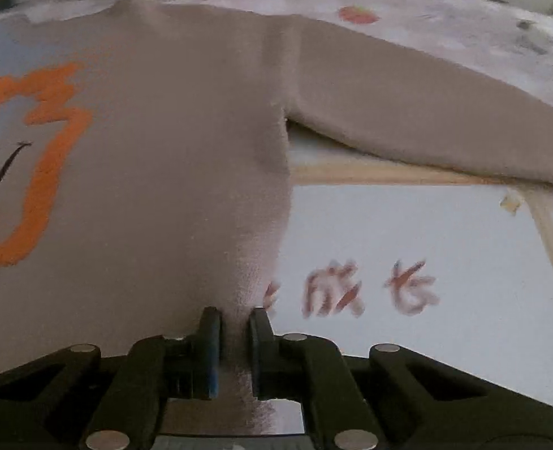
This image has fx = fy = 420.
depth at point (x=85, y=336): 15.7 cm
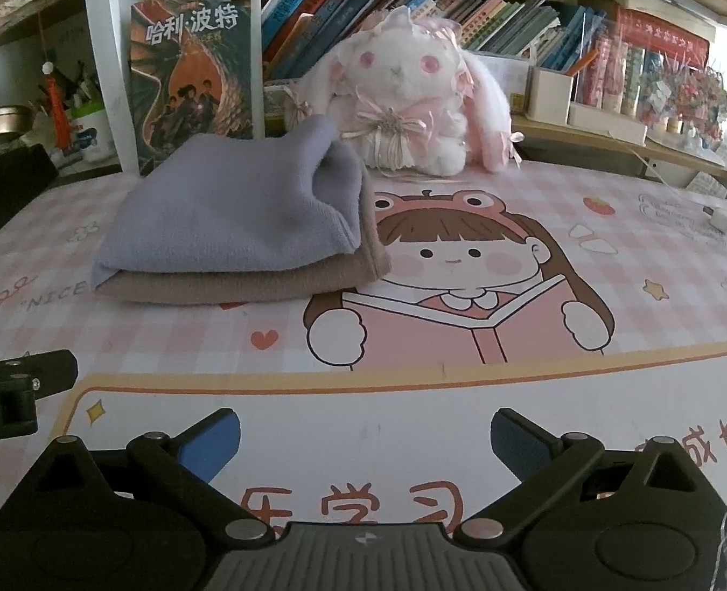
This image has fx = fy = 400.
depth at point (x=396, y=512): 15.3 cm
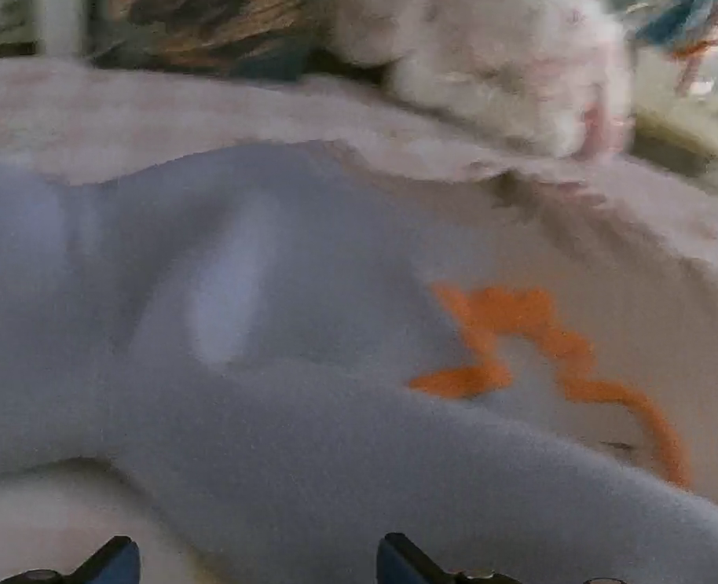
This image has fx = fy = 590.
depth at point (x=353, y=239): 28.4 cm
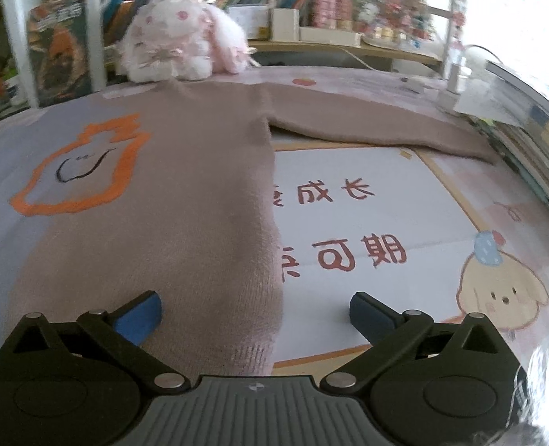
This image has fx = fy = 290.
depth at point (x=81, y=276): 15.2 cm
